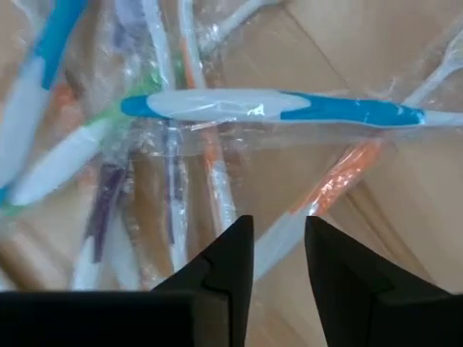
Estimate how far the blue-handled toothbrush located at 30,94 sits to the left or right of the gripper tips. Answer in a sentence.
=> The TCP must translate sideways to align with the blue-handled toothbrush located at 30,94, by 10.4 centimetres left.
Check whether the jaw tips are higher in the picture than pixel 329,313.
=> Yes.
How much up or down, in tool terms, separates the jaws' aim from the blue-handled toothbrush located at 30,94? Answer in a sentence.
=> In the tool frame, the up-or-down offset from the tool line to the blue-handled toothbrush located at 30,94 is 4.1 centimetres up.
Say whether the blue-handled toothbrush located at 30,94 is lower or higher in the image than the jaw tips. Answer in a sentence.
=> The blue-handled toothbrush located at 30,94 is higher in the image.
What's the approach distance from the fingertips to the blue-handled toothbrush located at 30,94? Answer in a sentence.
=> Counting only the direction the gripper points, the blue-handled toothbrush located at 30,94 is ahead of the jaw tips by 3.9 centimetres.
